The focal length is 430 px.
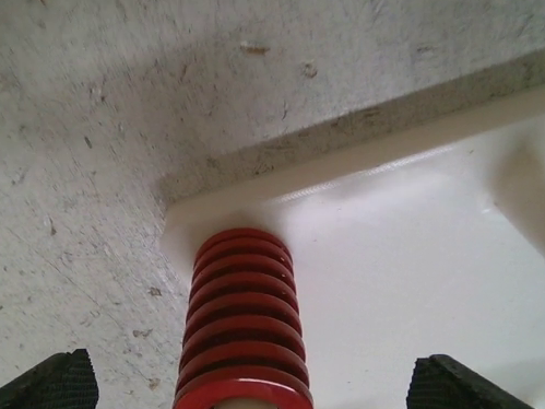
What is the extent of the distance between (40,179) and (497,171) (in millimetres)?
132

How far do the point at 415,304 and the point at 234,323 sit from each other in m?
0.08

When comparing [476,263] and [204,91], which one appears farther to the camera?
[476,263]

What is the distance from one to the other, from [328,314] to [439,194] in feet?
0.18

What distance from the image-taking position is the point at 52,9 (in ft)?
0.33

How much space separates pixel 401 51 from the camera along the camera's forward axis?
11.3 centimetres

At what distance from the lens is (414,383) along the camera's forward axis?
0.301ft

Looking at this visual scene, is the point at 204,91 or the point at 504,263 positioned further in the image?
the point at 504,263

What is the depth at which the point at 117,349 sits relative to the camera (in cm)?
16.6

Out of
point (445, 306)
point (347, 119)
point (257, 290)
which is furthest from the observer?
point (445, 306)

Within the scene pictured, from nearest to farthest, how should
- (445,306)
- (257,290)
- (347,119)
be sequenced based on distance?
(257,290)
(347,119)
(445,306)

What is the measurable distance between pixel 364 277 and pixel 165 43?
9.0cm

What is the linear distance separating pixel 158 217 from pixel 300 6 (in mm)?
73

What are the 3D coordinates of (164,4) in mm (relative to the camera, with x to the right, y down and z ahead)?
(-26, -48, 103)

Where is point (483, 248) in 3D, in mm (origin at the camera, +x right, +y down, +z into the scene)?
(66, 14, 135)

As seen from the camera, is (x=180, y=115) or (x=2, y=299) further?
(x=2, y=299)

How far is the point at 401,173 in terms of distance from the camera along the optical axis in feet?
0.39

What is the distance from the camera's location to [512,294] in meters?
0.15

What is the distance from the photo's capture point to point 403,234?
130mm

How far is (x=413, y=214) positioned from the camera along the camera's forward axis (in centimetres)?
12.6

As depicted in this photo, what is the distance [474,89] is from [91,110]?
0.10 meters

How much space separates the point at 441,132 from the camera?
0.394 ft

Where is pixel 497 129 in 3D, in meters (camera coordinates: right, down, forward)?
(0.059, -0.019, 0.114)
